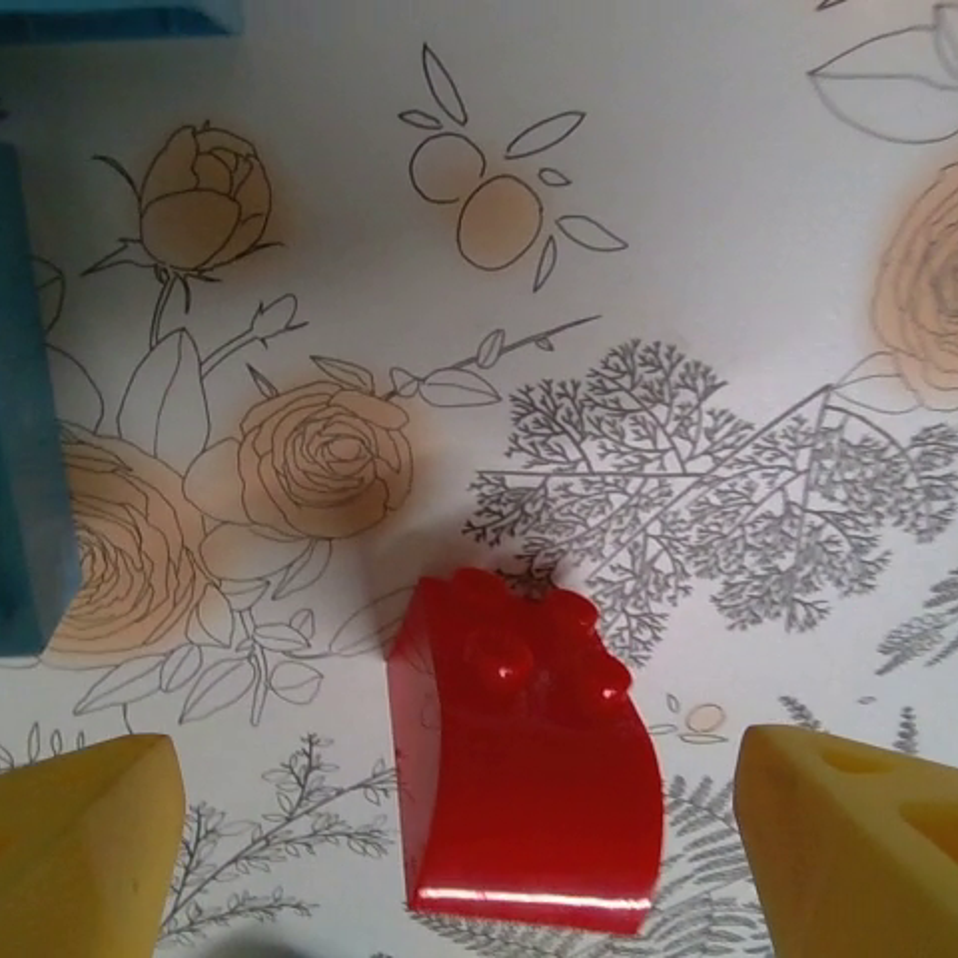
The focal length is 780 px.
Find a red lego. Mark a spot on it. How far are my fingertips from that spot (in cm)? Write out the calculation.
Where the fingertips would meet: pixel (458, 764), depth ≈ 9.4 cm
Red lego: pixel (527, 767), depth ≈ 9.9 cm
Ahead = object depth - fingertip depth = 9.9 - 9.4 = 0.5 cm
Right of the fingertips ≈ 0.9 cm
Down from the fingertips ≈ 0.2 cm
Total distance = sqrt(ahead^2 + right^2 + down^2) = sqrt(0.5^2 + 0.9^2 + 0.2^2) = 1.0 cm
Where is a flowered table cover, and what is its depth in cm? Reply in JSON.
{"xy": [665, 308], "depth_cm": 11.4}
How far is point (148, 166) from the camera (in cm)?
9.8
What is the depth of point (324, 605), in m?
0.13
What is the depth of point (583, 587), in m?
0.13
